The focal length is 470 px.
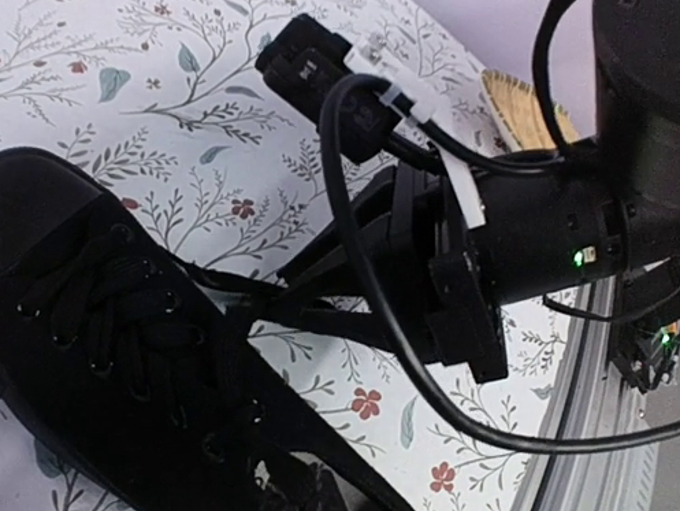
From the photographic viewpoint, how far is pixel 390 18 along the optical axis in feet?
1.569

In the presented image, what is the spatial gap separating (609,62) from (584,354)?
33.0 centimetres

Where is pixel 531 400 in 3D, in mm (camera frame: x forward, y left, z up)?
(298, -135, -100)

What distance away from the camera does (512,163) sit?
0.168m

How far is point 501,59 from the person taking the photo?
1.864 feet

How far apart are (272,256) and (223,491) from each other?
133 millimetres

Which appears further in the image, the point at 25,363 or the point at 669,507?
the point at 669,507

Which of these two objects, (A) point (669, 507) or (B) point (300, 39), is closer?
(B) point (300, 39)

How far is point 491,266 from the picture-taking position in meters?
0.166

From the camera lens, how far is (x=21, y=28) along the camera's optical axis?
8.90 inches

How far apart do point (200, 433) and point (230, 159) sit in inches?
6.64

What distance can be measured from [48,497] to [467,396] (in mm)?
229

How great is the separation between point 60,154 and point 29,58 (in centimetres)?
8.1

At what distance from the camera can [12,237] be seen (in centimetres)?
14.0

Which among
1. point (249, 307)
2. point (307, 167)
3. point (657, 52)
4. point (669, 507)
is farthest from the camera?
point (669, 507)

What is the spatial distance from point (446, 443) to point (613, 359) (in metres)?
0.235

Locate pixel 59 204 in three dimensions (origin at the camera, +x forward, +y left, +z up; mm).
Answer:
(154, 106, 19)

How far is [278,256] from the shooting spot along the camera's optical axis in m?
0.248

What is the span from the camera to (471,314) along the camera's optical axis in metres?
0.152

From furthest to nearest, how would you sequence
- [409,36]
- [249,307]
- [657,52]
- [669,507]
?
[409,36] → [669,507] → [249,307] → [657,52]

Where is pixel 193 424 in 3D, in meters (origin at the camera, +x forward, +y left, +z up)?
(0.141, 0.047, -0.055)

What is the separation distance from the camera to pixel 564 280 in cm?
16.3
